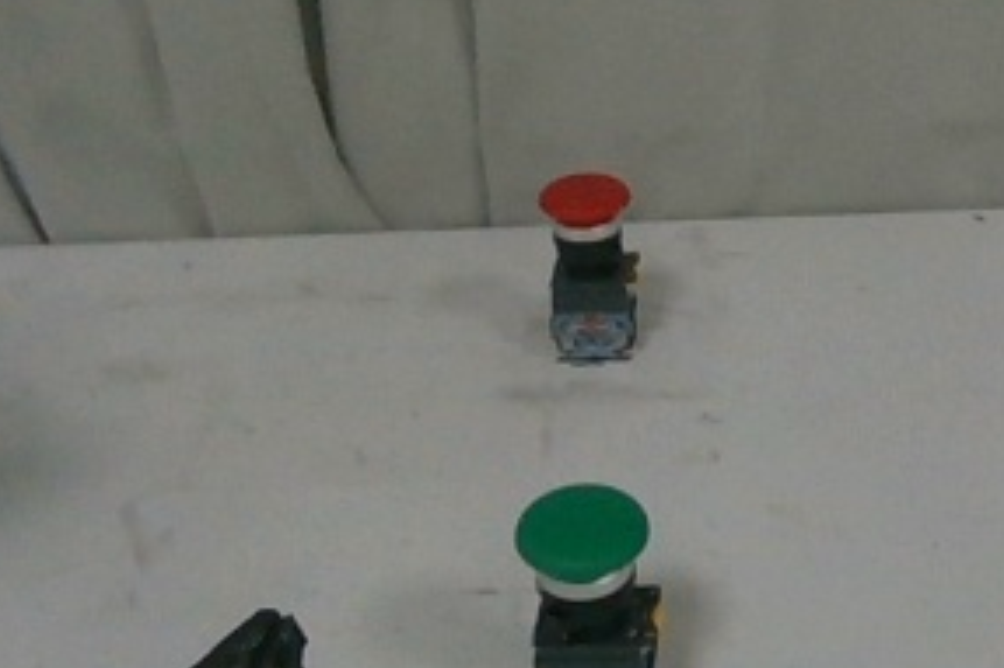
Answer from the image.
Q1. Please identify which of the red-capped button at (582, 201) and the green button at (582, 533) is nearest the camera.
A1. The green button.

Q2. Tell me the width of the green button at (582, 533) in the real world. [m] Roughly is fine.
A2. 0.04 m.

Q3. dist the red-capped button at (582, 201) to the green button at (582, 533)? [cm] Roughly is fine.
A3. 21 cm.

